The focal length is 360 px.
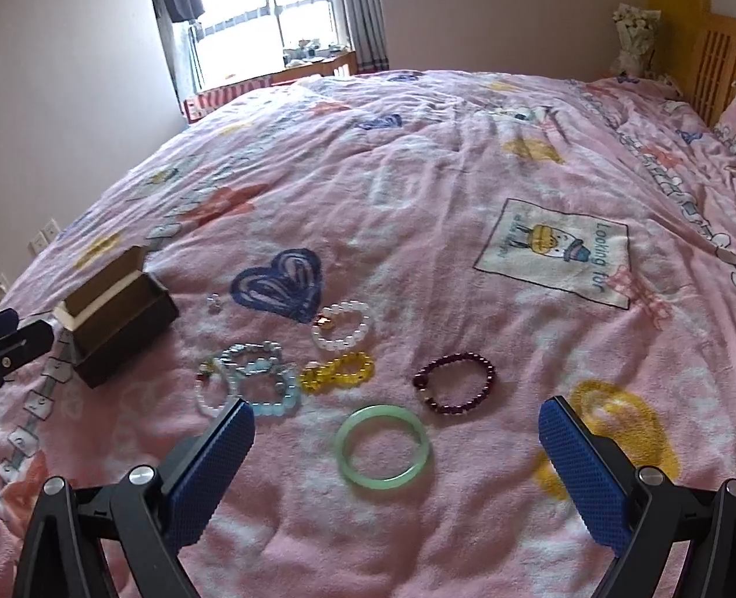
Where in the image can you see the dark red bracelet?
[457, 384]

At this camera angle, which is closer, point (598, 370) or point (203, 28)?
point (598, 370)

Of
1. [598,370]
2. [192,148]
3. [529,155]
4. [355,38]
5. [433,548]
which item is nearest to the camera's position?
[433,548]

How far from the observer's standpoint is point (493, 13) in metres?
1.325

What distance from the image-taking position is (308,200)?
0.541 meters

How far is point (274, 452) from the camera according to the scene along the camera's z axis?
10.72 inches

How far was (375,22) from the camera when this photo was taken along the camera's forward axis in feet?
6.274

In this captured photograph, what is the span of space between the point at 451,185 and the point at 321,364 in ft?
1.121

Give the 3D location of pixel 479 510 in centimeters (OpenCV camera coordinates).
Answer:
(7.6, 15.0, 21.2)

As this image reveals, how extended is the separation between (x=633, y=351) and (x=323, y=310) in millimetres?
325

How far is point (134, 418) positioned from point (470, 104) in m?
1.002

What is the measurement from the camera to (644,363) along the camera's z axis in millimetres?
259

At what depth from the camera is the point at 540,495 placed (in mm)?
210

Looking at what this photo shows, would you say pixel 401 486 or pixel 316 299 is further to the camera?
pixel 316 299

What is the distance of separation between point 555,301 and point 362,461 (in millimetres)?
242

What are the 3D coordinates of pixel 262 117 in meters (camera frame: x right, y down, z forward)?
(-0.331, -0.554, 0.965)

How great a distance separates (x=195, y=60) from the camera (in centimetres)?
236.1

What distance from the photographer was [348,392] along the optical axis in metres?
0.311

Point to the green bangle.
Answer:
(384, 448)
